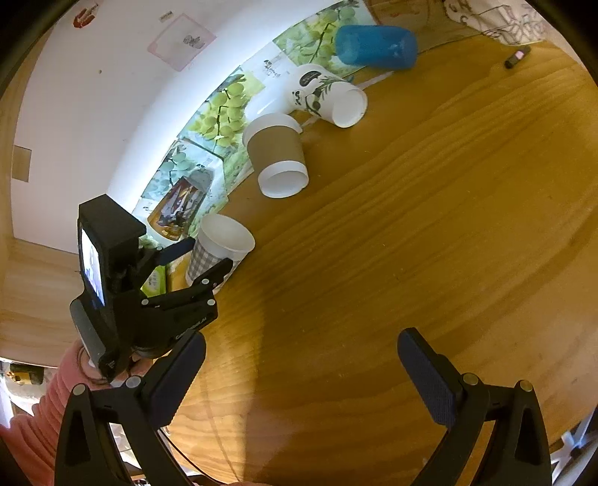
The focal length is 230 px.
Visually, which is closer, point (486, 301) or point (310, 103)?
point (486, 301)

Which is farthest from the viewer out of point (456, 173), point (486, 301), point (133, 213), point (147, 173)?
point (133, 213)

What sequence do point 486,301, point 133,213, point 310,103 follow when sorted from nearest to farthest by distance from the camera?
point 486,301
point 310,103
point 133,213

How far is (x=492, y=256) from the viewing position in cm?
13.6

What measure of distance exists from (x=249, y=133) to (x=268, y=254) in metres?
0.143

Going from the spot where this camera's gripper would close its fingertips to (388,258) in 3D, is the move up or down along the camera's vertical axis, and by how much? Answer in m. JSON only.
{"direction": "up", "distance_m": 0.041}

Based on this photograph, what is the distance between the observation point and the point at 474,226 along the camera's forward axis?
0.148m

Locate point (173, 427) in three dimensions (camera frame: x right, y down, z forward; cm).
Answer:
(-27.9, 35.5, 34.7)

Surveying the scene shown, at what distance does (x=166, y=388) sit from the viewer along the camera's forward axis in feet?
0.218

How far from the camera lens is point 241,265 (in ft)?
0.943

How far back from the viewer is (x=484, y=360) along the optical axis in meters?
0.125

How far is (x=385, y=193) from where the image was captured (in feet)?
0.648

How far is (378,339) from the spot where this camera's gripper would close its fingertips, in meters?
0.084

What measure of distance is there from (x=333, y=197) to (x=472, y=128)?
0.169m

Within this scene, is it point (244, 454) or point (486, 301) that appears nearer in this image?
point (486, 301)

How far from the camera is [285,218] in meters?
0.260

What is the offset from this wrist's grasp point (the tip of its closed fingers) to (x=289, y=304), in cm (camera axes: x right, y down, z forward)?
(-1.4, 0.6, 10.6)

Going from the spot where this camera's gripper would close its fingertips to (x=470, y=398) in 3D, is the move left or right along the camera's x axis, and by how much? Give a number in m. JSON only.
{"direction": "right", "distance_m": 0.057}

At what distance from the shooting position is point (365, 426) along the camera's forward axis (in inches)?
6.51

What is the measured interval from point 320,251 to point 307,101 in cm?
17.1

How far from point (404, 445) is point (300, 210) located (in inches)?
10.20

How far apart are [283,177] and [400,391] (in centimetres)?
22.9

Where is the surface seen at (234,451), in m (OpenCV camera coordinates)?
(-0.100, 0.274, 0.244)

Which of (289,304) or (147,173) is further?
(147,173)

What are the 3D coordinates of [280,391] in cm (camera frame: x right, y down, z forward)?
(-2.3, 13.7, 22.1)

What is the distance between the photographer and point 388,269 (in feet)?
0.609

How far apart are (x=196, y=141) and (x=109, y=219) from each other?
283 mm
